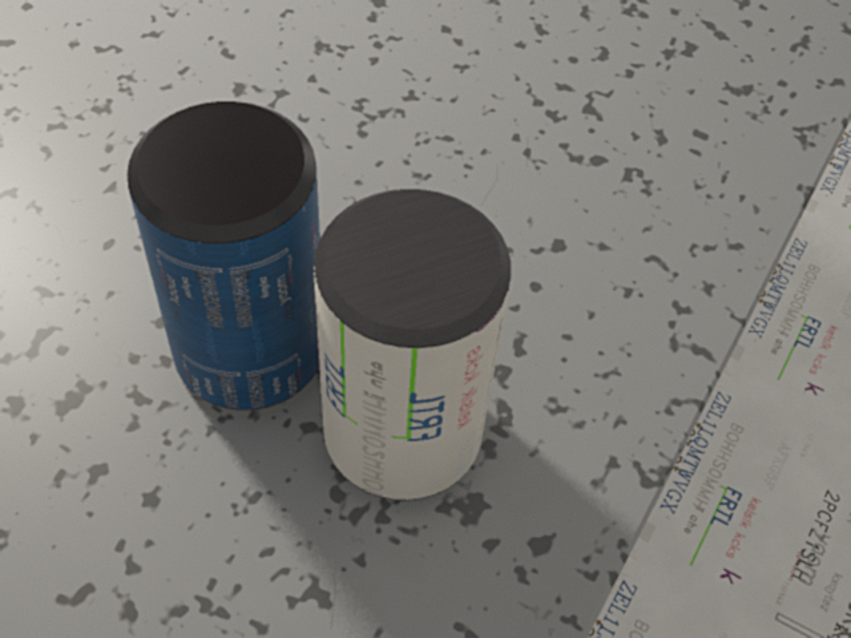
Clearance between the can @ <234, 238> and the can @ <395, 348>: 1.2 cm
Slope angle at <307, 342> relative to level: 90°
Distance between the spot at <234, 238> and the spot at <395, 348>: 6.8 cm
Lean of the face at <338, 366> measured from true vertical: 0°
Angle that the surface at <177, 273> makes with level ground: 90°
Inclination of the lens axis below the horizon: 56°
